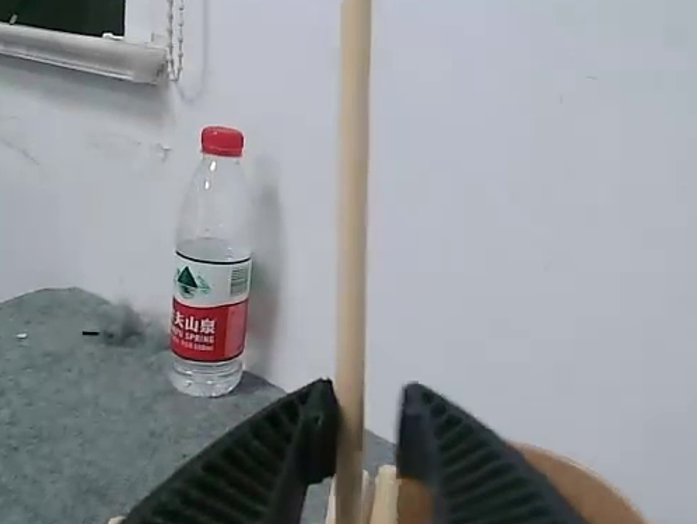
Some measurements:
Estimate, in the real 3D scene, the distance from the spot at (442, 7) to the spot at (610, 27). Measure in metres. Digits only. 0.120
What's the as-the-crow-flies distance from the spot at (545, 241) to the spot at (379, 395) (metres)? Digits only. 0.201
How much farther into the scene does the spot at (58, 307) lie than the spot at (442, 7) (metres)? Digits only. 0.221
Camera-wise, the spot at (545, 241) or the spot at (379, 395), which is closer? spot at (545, 241)
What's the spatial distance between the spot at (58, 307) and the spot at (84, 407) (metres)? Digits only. 0.199
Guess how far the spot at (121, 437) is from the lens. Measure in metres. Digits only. 0.490
